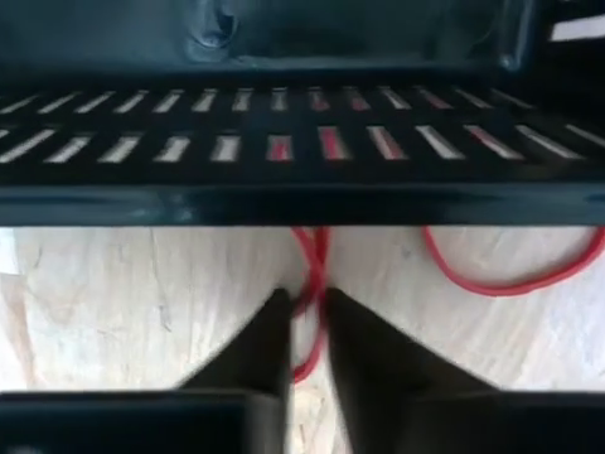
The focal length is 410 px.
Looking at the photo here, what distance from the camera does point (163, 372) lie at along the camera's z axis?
0.343ft

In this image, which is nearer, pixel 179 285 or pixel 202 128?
pixel 202 128

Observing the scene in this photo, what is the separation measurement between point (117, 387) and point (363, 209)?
3.54 inches

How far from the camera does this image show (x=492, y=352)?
0.104 m

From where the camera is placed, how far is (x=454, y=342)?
0.103 metres

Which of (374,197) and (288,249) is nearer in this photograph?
(374,197)

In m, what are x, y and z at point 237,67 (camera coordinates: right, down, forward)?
(-0.016, -0.038, 0.097)

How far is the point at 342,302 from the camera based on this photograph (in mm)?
94

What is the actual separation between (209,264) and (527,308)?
0.075 meters

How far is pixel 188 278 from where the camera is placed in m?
0.096

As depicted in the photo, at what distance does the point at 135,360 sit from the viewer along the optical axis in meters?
0.103

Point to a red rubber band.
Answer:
(316,270)

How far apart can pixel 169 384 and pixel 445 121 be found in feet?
0.300

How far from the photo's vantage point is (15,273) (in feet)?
0.308

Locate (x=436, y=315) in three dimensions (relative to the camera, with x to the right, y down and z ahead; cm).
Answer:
(3.2, 2.1, 10.1)

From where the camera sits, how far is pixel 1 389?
0.106 meters

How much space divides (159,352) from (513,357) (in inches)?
3.50

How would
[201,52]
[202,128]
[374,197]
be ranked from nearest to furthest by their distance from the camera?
[374,197] < [202,128] < [201,52]
